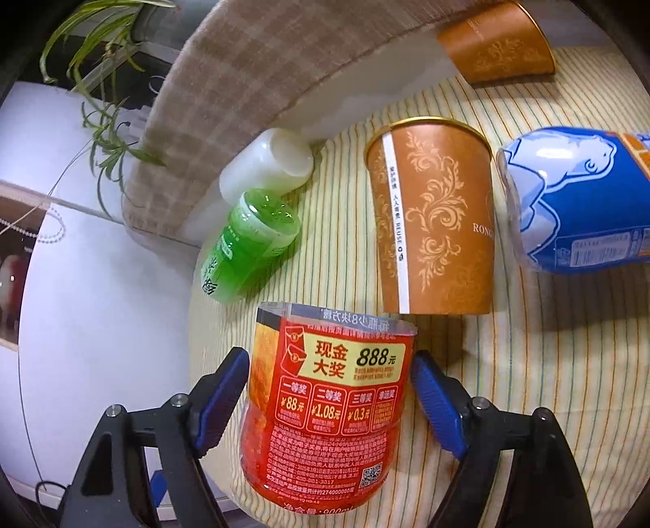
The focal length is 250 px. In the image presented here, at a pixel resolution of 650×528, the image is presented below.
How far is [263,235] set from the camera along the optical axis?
0.662 feet

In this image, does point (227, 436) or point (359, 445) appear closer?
point (359, 445)

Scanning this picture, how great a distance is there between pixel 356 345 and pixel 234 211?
17.5cm

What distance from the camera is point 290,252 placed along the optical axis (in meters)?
0.24

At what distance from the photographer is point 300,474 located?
0.08 meters

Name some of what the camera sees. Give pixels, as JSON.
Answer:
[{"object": "blue cup", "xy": [577, 203]}, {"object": "red-labelled clear plastic cup", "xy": [325, 410]}]

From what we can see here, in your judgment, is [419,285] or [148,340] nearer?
[419,285]

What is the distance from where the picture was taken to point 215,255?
0.770ft

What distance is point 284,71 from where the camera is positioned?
0.16 meters

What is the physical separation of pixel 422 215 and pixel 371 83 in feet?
0.61

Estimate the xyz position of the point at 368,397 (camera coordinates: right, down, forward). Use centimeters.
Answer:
(1.5, 4.2, 8.3)

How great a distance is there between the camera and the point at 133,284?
39.3 centimetres

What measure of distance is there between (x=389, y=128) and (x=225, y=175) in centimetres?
21.9

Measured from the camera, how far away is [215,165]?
279 mm

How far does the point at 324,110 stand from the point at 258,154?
0.274ft

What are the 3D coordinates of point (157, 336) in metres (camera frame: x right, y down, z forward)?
(-0.341, 0.110, 0.410)

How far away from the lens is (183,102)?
0.18 meters

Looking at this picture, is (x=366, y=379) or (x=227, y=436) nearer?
(x=366, y=379)
